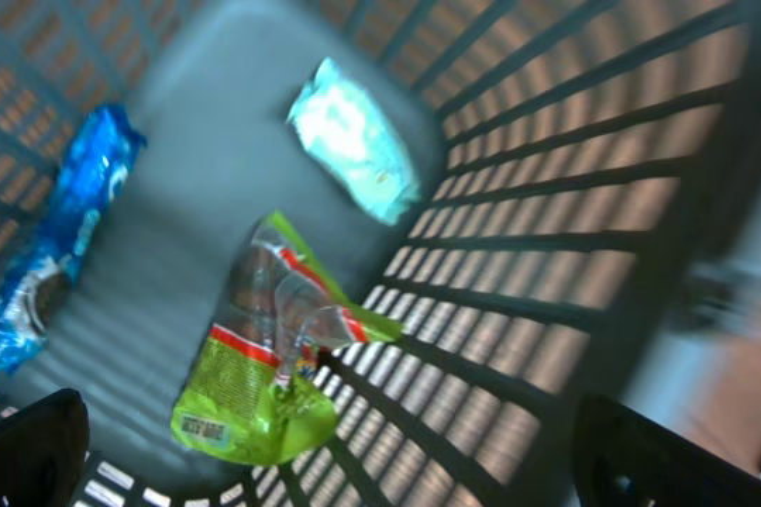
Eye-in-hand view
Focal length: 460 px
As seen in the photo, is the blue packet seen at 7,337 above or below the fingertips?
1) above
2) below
1) above
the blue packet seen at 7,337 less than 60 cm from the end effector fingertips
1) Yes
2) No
1) Yes
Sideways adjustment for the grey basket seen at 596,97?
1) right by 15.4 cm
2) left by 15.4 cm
1) right by 15.4 cm
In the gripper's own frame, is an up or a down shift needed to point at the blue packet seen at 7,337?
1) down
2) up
1) down
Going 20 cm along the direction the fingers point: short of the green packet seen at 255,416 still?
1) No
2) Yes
1) No
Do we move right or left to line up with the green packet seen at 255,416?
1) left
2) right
1) left
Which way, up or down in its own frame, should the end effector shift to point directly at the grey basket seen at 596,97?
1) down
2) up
2) up
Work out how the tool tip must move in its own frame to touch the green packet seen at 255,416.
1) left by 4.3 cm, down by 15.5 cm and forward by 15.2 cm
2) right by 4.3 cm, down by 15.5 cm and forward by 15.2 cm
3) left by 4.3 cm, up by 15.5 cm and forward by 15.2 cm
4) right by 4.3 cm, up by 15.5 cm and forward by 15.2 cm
1) left by 4.3 cm, down by 15.5 cm and forward by 15.2 cm
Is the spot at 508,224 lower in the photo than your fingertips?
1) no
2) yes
1) no
